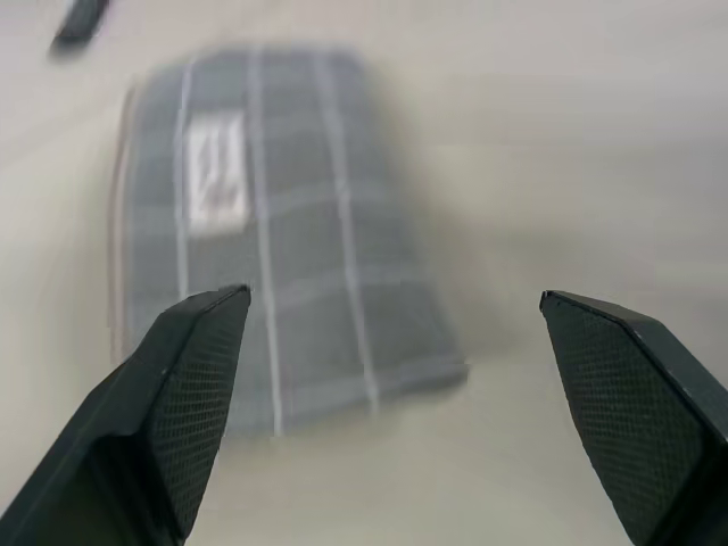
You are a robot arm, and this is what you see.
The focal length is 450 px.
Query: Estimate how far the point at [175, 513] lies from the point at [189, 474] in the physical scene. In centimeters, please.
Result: Somewhere around 0.6 centimeters.
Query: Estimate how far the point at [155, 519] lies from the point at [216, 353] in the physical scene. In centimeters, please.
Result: Somewhere around 2.8 centimeters.
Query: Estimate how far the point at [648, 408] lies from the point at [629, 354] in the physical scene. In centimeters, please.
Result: Somewhere around 0.9 centimeters.
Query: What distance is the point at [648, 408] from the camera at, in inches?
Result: Somewhere near 2.6 inches.
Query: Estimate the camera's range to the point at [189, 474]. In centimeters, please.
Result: 6.9 centimeters.
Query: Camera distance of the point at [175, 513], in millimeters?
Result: The camera is 64 millimeters from the point at [175, 513].
